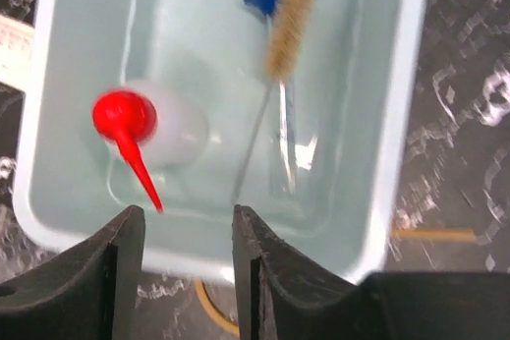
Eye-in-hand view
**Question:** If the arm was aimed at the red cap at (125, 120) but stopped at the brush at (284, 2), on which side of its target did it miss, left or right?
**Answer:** right

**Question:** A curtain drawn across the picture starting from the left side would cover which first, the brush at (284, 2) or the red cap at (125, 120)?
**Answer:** the red cap

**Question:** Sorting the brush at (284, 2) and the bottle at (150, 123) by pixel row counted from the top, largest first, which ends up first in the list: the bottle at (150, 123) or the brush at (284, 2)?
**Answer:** the bottle

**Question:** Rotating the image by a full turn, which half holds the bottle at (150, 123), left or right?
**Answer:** left

